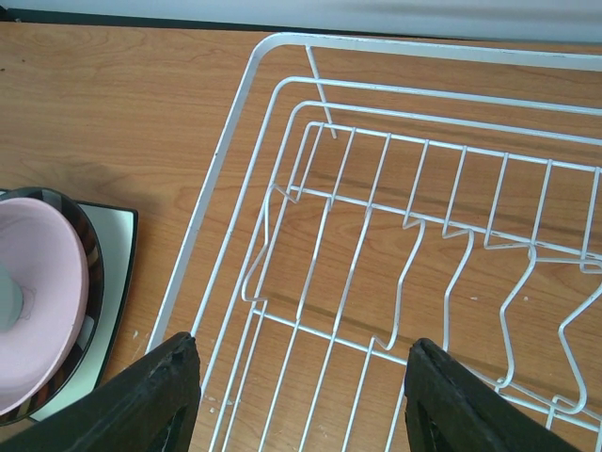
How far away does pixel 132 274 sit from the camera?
0.371 metres

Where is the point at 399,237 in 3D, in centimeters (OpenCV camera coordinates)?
(8.2, 1.1, 30.7)

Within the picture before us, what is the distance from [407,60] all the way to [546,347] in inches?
10.43

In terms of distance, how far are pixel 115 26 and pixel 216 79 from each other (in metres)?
0.188

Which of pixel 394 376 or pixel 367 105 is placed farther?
pixel 367 105

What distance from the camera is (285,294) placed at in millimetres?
323

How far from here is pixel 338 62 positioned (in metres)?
0.363

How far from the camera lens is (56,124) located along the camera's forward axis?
454 millimetres

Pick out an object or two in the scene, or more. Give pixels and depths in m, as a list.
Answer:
- pink plate [33,282]: 0.356 m

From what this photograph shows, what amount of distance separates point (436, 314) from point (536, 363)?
2.90 inches

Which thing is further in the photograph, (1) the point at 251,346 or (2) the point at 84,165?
(2) the point at 84,165

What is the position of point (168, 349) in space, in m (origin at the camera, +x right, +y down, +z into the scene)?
(-0.029, 0.027, 0.079)

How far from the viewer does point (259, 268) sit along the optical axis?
1.103ft

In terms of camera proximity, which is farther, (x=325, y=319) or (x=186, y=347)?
(x=325, y=319)

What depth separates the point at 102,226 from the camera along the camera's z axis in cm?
36.9

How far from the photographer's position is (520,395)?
0.848 feet

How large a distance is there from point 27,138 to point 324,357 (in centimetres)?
45.6

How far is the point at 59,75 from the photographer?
0.474 metres
